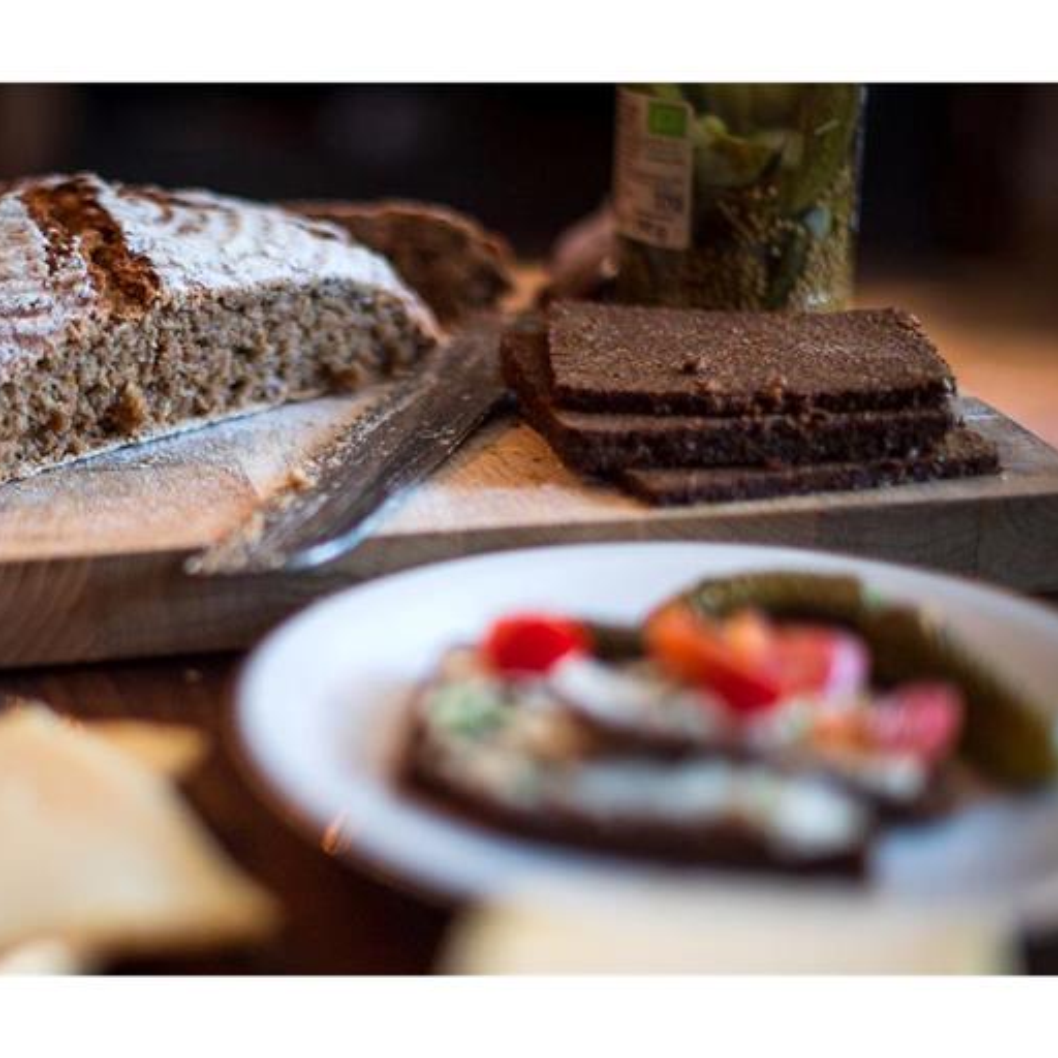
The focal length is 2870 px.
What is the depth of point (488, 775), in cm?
54.2
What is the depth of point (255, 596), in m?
0.698
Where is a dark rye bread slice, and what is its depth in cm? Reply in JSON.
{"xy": [637, 831], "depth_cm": 53.1}
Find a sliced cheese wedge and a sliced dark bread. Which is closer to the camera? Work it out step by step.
Sliced cheese wedge: at (17, 858), depth ~ 54.0 cm
Sliced dark bread: at (707, 432), depth ~ 74.5 cm
Depths: 54.0 < 74.5
Answer: sliced cheese wedge
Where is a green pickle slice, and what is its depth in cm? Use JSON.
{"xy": [912, 656], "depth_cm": 59.5}
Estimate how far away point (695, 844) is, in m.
0.528
